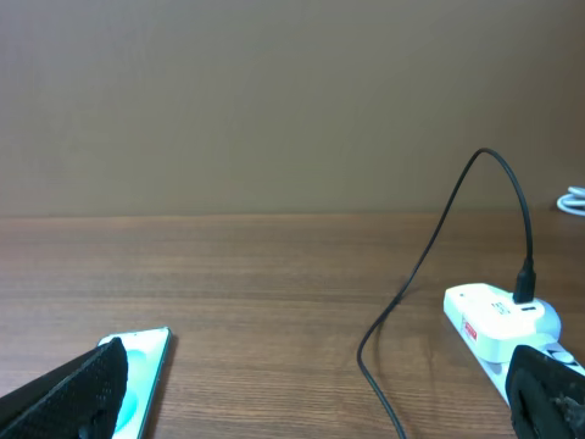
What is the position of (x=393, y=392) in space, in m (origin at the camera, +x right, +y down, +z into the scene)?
(0.080, 0.136, 0.306)

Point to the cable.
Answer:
[412, 278]

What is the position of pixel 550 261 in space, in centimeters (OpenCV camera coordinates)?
(30.5, 5.0, 44.6)

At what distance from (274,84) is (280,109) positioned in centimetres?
3.5

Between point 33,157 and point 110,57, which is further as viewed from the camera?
point 33,157

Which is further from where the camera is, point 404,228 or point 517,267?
point 404,228

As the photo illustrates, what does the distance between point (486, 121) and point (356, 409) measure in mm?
436

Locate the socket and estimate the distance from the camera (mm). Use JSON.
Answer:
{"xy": [492, 314], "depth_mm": 297}

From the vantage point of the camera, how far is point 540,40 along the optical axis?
0.485 metres

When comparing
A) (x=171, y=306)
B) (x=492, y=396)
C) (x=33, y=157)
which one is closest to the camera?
(x=492, y=396)

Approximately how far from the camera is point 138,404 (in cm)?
31.2

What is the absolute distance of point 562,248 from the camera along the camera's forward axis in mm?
468

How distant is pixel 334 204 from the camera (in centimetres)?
63.1

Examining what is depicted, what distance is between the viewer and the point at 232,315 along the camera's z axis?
41.6 centimetres

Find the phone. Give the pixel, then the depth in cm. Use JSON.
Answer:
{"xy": [146, 365], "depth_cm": 34.9}

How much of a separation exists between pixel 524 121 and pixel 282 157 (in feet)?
1.157

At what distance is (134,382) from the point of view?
33.3 centimetres

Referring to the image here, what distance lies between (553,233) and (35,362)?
0.611 metres

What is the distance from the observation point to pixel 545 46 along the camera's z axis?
1.598 feet

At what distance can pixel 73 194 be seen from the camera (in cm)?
69.8
